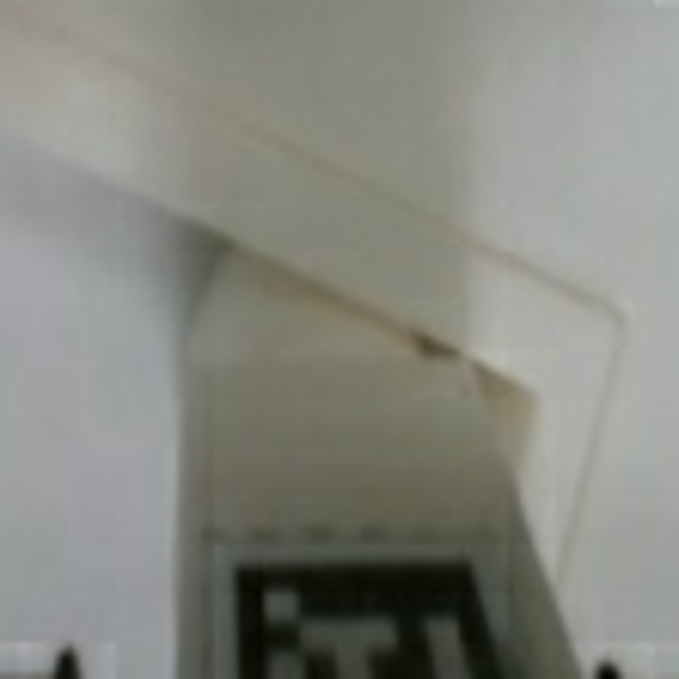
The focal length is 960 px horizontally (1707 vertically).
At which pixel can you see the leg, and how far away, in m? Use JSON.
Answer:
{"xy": [376, 608], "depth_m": 0.072}

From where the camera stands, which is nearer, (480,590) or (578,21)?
(480,590)

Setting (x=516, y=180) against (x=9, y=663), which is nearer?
(x=516, y=180)

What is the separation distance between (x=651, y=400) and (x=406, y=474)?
0.127 feet

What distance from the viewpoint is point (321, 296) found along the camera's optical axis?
3.90 inches

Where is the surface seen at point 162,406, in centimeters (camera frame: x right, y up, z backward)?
(-2.4, -0.5, -13.0)

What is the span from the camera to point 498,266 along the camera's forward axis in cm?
10.3

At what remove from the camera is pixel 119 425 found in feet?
0.427

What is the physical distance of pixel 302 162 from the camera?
9.8 centimetres

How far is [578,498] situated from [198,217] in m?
0.046

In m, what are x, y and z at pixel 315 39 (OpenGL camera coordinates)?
(-0.002, 0.017, -0.095)

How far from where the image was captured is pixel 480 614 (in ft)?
0.237

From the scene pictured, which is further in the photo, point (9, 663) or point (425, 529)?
point (9, 663)

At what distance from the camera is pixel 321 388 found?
0.308 ft

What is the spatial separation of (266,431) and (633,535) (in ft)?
0.157

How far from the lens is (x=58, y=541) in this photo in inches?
5.21

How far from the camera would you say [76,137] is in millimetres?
94

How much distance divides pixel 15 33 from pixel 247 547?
39 mm
